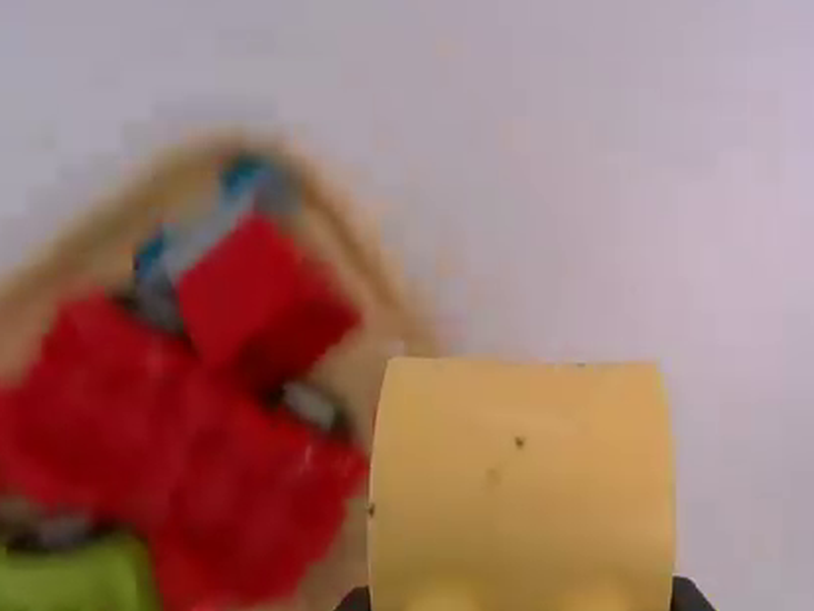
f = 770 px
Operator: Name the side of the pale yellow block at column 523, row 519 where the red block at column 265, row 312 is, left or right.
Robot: Left
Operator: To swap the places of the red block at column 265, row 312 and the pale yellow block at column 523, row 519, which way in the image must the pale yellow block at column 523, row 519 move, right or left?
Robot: Left
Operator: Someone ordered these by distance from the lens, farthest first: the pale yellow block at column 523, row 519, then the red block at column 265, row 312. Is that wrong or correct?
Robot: Wrong
